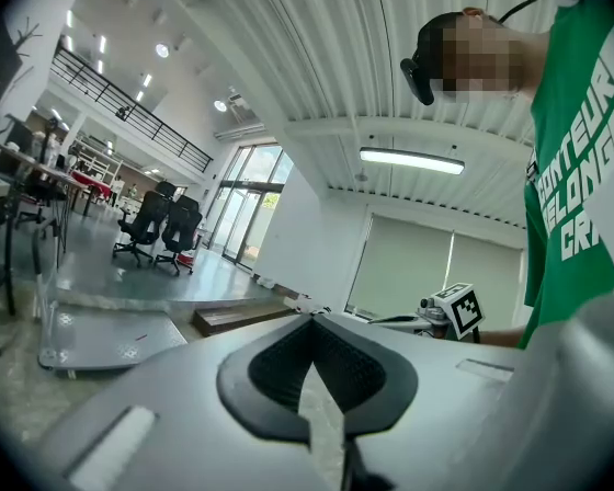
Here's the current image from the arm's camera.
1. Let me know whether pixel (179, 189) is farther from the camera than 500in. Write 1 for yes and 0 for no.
0
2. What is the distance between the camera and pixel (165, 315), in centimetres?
The depth is 129.0cm.
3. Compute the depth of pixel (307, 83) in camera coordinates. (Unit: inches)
It's roughly 51.2in from the lens.
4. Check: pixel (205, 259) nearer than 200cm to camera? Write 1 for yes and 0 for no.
0
